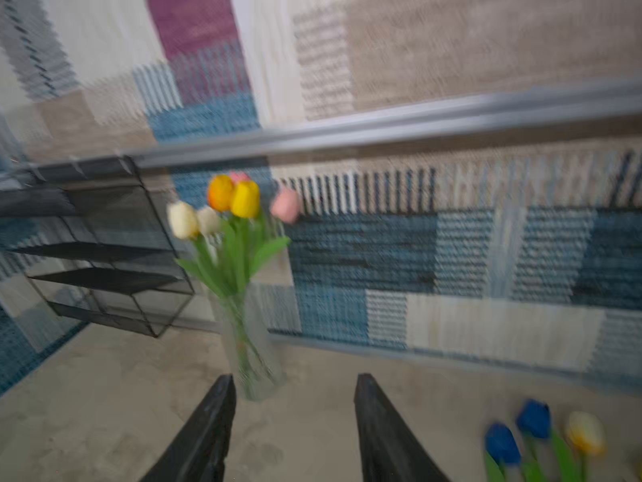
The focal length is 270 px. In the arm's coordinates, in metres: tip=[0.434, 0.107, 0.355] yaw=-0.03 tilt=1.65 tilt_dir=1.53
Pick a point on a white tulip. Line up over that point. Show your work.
White tulip: pixel (183, 219)
Spot straight below the gripper: below the picture
Gap right in the picture ≈ -0.138 m
Gap up in the picture ≈ 0.249 m
Picture right, in the arm's axes = (cos(yaw), sin(yaw)) = (cos(-0.03), sin(-0.03)) = (1.000, -0.030)
Picture up, in the arm's axes = (-sin(yaw), cos(yaw)) = (0.030, 1.000)
Move = gap right × picture right + gap up × picture up = -0.138 × (1.000, -0.030) + 0.249 × (0.030, 1.000) = (-0.131, 0.253) m
Goal = tip + move = (0.434, 0.107) + (-0.131, 0.253) = (0.303, 0.360) m
Distance to move = √((-0.131)² + 0.253²) = 0.285 m
Lined up before the move (within 0.02 m)? 0.285 ≥ 0.02, so no
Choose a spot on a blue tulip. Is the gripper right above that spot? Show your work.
Blue tulip: pixel (501, 447)
Spot straight below the gripper: below the picture
Gap right in the picture ≈ 0.205 m
Gap up in the picture ≈ 0.139 m
Picture right, in the arm's axes = (cos(yaw), sin(yaw)) = (cos(-0.03), sin(-0.03)) = (1.000, -0.030)
Picture up, in the arm's axes = (-sin(yaw), cos(yaw)) = (0.030, 1.000)
Move = gap right × picture right + gap up × picture up = 0.205 × (1.000, -0.030) + 0.139 × (0.030, 1.000) = (0.209, 0.133) m
Goal = tip + move = (0.434, 0.107) + (0.209, 0.133) = (0.643, 0.240) m
Distance to move = √(0.209² + 0.133²) = 0.248 m
Lined up (within 0.02 m)? 0.248 ≥ 0.02, so no
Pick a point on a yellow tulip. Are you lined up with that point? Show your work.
Yellow tulip: pixel (244, 208)
Spot straight below the gripper: below the picture
Gap right in the picture ≈ -0.062 m
Gap up in the picture ≈ 0.258 m
Picture right, in the arm's axes = (cos(yaw), sin(yaw)) = (cos(-0.03), sin(-0.03)) = (1.000, -0.030)
Picture up, in the arm's axes = (-sin(yaw), cos(yaw)) = (0.030, 1.000)
Move = gap right × picture right + gap up × picture up = -0.062 × (1.000, -0.030) + 0.258 × (0.030, 1.000) = (-0.054, 0.260) m
Goal = tip + move = (0.434, 0.107) + (-0.054, 0.260) = (0.380, 0.367) m
Distance to move = √((-0.054)² + 0.260²) = 0.266 m
Lined up (within 0.02 m)? 0.266 ≥ 0.02, so no
